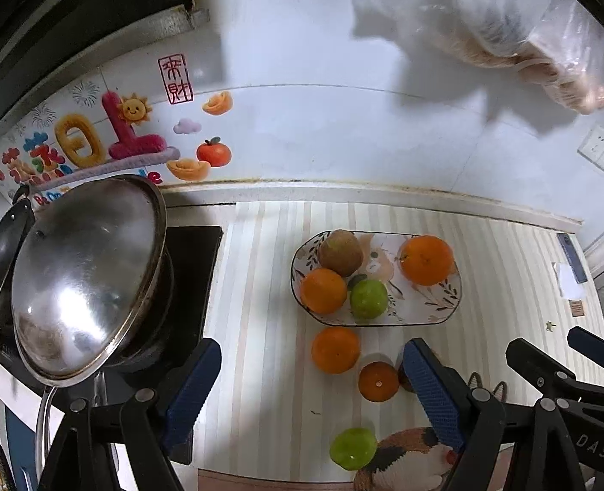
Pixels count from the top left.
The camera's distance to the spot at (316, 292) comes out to 331 mm.
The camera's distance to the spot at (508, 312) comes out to 360 mm.
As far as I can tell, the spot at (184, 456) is 248 mm from the camera.
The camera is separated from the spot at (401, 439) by 267 mm.
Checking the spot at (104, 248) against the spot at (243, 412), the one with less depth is the spot at (104, 248).
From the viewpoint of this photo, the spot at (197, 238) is 444 mm away.
